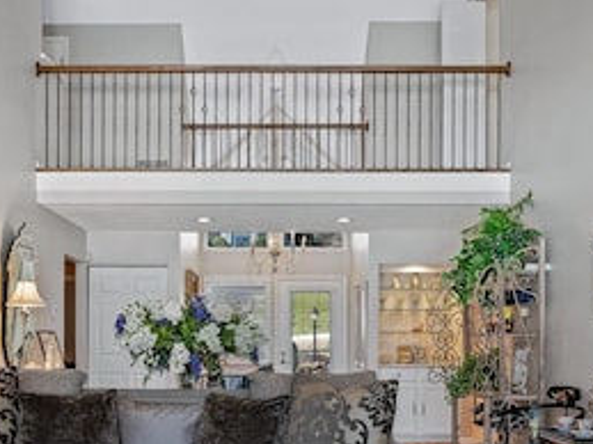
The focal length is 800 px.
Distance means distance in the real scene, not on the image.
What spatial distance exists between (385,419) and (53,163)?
5.80m

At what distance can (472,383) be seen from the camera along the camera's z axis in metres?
6.44

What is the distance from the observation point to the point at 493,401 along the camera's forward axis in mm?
6044

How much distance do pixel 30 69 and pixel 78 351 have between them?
341 centimetres

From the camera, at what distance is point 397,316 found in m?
9.62

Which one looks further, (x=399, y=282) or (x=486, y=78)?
(x=399, y=282)

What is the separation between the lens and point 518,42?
23.7 ft

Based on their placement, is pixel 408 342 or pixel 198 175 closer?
pixel 198 175

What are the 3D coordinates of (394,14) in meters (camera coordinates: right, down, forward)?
(1.11, -2.39, 10.30)

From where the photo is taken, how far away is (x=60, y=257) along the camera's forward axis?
314 inches

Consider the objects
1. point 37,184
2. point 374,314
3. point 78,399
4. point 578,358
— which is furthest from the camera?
point 374,314

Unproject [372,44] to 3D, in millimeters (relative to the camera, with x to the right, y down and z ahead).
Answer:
(870, -2119, 10564)

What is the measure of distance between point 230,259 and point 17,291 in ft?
15.4

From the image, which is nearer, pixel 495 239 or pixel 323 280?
pixel 495 239

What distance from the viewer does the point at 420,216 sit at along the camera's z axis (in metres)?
8.08

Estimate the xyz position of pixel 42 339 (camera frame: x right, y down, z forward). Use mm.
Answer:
(-2316, 1065, 7032)

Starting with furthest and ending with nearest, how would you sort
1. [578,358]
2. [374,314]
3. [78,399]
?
[374,314] > [578,358] > [78,399]

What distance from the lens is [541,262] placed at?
6.30 meters

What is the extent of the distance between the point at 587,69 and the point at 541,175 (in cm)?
103

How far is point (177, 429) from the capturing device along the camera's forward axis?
12.2ft

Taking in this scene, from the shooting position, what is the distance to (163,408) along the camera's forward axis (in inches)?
148

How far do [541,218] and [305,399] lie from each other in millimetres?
3502

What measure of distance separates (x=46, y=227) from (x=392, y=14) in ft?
16.7
